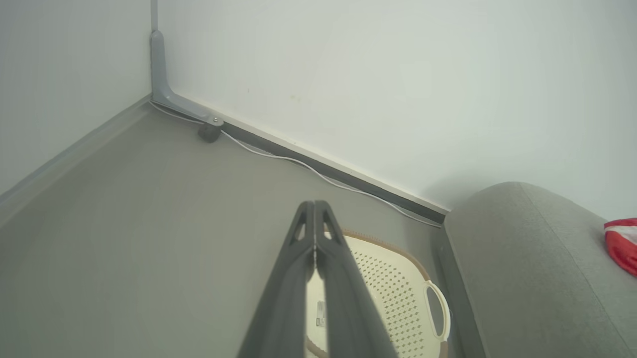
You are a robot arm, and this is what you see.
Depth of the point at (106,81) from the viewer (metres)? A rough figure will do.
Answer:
0.51 metres
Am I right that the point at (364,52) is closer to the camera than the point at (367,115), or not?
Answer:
yes
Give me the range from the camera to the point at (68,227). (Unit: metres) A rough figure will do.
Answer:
0.45 metres
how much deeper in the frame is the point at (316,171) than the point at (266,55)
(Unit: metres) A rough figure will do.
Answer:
0.22 metres
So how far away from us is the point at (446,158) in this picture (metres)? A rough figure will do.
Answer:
0.77 metres
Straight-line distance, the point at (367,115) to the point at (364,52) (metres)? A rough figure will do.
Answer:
0.17 metres
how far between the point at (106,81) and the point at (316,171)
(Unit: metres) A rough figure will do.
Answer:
0.60 metres
